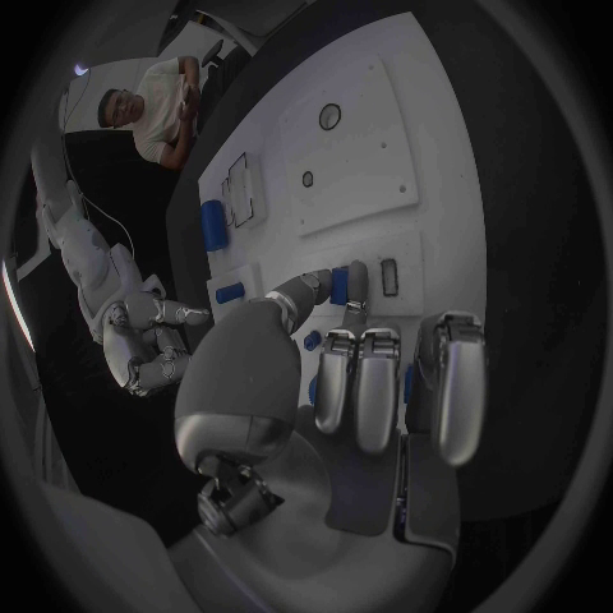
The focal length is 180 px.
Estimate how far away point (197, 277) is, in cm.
33.5
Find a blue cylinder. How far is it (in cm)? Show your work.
Location: (211, 211)
Opposite edges: (209, 200), (217, 249)
Apparent size = √((217 - 209)² + (249 - 200)²) = 50 px
Actual size ≈ 5.9 cm
Distance = focal length · actual size / apparent size = 180 · 5.9 / 50 = 21.2 cm
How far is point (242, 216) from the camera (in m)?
0.18
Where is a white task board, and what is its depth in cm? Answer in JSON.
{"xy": [360, 166], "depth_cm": 11.2}
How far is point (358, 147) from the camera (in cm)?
10.9
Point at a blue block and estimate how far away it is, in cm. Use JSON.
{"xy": [339, 275], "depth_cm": 12.8}
